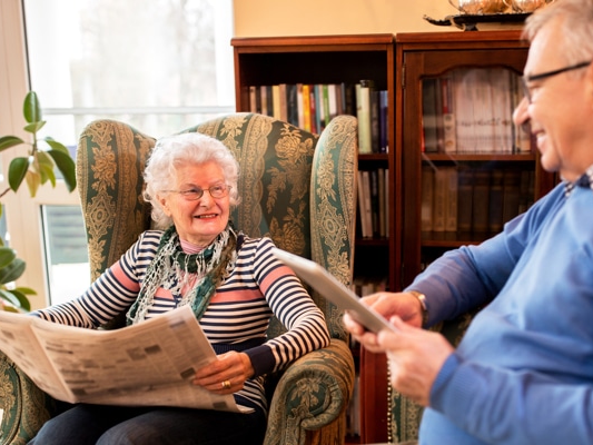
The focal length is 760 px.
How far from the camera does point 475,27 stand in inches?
88.8

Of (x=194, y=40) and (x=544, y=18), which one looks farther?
(x=194, y=40)

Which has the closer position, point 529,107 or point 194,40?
point 529,107

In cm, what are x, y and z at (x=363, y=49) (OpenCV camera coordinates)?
(20, -52, 228)

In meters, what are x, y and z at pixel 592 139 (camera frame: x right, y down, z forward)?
(0.40, -0.11, 1.02)

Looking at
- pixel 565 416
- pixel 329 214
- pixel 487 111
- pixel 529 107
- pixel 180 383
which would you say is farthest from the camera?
pixel 487 111

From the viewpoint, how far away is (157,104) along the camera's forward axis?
9.67ft

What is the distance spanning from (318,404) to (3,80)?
6.96ft

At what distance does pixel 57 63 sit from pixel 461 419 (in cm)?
247

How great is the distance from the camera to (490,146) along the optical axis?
2.34 m

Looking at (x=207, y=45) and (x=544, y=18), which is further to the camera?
(x=207, y=45)

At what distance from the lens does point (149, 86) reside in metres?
2.93

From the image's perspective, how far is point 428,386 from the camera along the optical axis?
39.0 inches

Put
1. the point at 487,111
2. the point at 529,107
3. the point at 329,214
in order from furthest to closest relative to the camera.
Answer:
the point at 487,111, the point at 329,214, the point at 529,107

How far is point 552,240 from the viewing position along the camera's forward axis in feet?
3.52

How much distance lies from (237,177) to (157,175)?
0.21 meters

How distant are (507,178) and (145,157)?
43.1 inches

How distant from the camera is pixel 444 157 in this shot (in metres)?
2.34

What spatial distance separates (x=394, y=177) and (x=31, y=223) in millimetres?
1567

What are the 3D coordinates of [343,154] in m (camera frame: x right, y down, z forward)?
(0.11, -0.16, 1.81)

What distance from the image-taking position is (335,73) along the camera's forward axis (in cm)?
266

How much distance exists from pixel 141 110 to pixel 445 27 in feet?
3.93

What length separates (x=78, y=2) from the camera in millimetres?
2921
